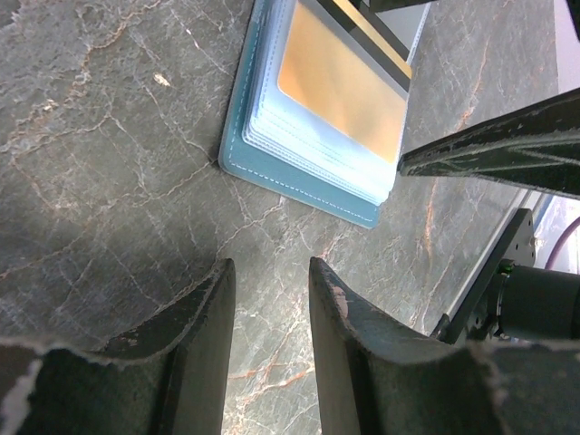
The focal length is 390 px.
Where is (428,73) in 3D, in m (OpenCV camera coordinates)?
(0.087, -0.090, 0.249)

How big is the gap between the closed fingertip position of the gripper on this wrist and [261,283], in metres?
0.019

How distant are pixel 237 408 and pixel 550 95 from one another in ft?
1.541

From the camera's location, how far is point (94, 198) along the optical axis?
0.115 metres

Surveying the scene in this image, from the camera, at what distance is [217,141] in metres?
0.144

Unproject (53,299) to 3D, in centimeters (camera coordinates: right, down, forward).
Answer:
(-6.8, 2.4, 11.0)

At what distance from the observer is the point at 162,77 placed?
0.127 meters

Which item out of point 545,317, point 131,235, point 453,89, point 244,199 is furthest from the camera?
point 545,317

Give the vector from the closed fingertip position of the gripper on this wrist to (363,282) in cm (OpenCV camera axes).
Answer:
(4.8, 1.7, 6.9)

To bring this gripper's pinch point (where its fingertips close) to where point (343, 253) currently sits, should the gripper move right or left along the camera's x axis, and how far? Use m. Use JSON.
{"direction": "right", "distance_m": 0.035}

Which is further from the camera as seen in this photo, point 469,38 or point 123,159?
point 469,38

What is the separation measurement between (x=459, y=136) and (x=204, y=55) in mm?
92

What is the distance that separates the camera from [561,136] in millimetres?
115

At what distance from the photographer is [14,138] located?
0.100 metres

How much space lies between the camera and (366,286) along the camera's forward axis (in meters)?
0.220

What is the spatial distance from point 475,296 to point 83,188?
302 mm

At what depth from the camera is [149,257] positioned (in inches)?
5.09

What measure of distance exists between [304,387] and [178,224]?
109mm

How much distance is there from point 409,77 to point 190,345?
185mm

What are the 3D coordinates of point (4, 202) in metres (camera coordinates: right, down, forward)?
(-0.075, -0.004, 0.099)

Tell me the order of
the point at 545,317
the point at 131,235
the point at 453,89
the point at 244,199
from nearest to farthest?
the point at 131,235 → the point at 244,199 → the point at 453,89 → the point at 545,317

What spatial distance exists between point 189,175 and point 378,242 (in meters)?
0.126

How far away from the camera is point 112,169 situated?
0.118 meters

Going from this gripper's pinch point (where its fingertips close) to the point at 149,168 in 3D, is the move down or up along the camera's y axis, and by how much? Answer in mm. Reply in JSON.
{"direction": "up", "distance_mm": 35}

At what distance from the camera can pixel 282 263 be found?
0.566ft

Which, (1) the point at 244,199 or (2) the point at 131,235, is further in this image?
(1) the point at 244,199

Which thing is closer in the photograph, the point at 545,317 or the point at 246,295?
the point at 246,295
